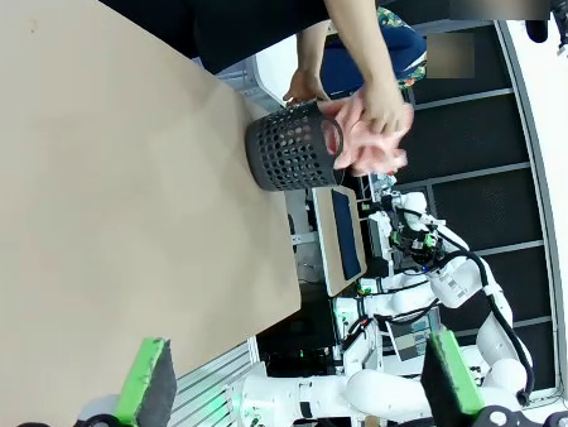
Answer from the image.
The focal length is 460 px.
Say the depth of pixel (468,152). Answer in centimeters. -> 466.5
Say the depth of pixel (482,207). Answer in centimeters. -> 463.4
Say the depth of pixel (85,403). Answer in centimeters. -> 47.5
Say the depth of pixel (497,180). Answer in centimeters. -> 457.2
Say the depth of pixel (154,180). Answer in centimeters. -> 71.5
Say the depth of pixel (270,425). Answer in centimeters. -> 109.8
